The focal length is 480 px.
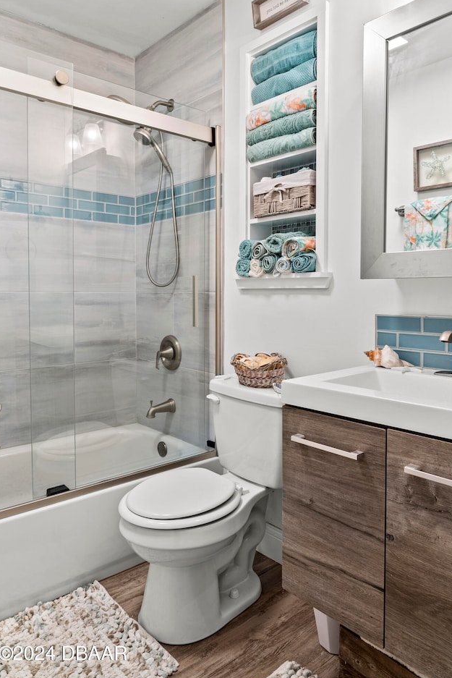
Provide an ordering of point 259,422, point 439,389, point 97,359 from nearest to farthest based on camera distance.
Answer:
point 439,389 → point 259,422 → point 97,359

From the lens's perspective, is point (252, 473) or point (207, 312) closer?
point (252, 473)

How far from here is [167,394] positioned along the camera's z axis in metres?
2.30

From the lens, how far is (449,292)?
4.84ft

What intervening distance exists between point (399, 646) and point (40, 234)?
1731 mm

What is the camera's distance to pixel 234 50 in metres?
2.19

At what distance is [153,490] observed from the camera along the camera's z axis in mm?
1689

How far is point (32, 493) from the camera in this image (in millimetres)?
1812

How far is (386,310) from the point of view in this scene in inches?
64.4

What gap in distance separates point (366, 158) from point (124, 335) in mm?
1235

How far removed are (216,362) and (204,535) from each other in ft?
3.21

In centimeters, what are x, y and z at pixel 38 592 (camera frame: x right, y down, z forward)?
(-69, 93, 176)

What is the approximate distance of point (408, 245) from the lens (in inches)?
59.0

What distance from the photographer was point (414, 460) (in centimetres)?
108

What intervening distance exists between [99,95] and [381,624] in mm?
2070

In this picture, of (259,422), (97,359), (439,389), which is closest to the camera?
(439,389)

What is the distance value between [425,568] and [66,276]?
1.55 meters

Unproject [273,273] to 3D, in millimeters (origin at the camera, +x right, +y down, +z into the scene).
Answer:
(194, -269, 1983)

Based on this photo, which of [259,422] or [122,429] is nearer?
[259,422]

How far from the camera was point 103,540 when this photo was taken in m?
1.92

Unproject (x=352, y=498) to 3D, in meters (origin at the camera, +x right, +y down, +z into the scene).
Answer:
(0.32, 0.41, 1.22)

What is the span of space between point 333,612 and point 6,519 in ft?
3.74

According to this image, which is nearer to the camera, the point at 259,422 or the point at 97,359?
the point at 259,422
